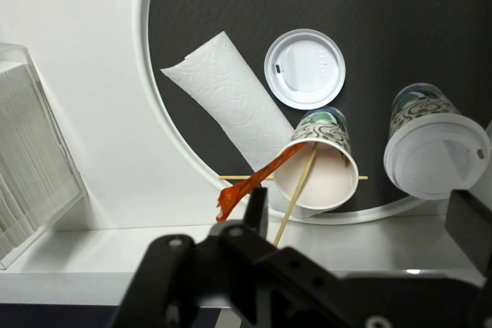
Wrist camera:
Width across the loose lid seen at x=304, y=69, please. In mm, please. 92 mm
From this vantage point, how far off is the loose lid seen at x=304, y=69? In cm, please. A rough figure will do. 39 cm
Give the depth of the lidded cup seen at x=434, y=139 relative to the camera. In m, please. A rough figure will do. 0.28 m
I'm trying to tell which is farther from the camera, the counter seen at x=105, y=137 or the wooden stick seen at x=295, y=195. The counter
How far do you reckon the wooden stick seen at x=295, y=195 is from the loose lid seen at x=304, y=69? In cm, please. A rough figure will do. 15 cm
